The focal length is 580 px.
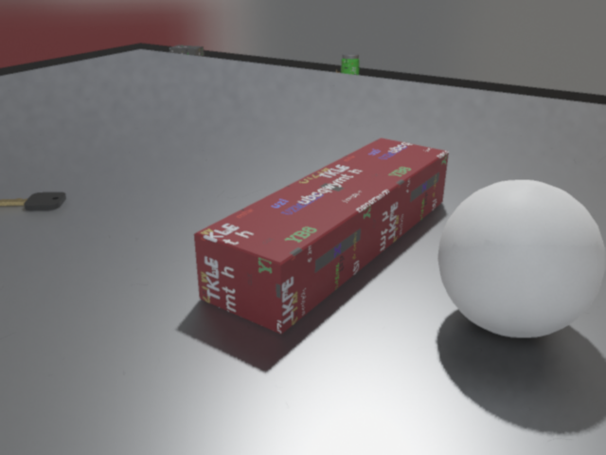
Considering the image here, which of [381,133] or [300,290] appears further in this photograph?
[381,133]

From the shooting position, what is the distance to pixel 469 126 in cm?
54.9

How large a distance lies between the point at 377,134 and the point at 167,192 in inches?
8.35

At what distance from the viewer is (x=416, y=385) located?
0.745 feet

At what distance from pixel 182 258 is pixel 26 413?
0.12 m

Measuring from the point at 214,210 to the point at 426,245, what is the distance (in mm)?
135

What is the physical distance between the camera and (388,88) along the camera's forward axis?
2.266ft

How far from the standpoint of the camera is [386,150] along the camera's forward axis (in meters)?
0.37

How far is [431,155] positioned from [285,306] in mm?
161

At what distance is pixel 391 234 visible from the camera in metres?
0.33

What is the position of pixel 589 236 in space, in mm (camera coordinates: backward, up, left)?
(-224, -3, -110)

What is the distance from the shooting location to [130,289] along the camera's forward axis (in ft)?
0.95

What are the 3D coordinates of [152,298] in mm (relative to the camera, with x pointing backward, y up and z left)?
(-282, -34, 72)

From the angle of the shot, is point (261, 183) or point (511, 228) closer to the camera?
point (511, 228)

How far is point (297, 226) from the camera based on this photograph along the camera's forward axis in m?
0.27

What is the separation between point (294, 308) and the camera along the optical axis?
0.26m

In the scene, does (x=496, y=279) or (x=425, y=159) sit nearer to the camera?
(x=496, y=279)

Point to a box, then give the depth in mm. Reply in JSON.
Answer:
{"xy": [316, 231], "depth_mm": 266}
